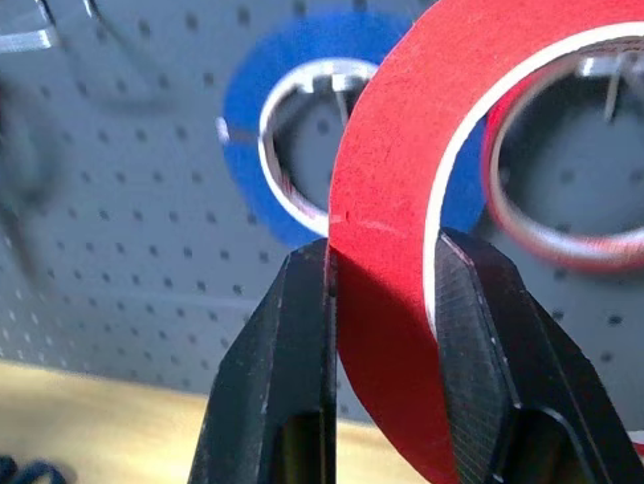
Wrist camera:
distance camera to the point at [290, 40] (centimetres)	20.1
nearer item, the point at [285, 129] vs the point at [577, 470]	point at [577, 470]
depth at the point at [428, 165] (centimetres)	9.3
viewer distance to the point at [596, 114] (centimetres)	18.1
